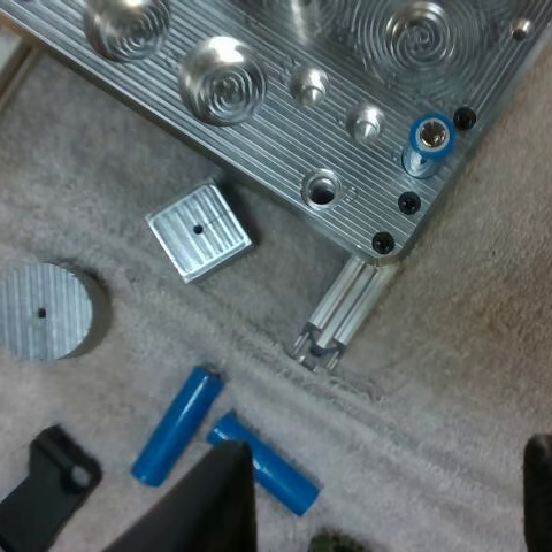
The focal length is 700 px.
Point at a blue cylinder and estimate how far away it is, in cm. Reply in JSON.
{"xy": [196, 397], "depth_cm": 36.7}
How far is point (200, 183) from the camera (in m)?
0.35
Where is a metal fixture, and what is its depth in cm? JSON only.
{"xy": [198, 230], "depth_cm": 35.3}
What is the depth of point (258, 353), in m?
0.38
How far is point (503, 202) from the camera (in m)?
0.38
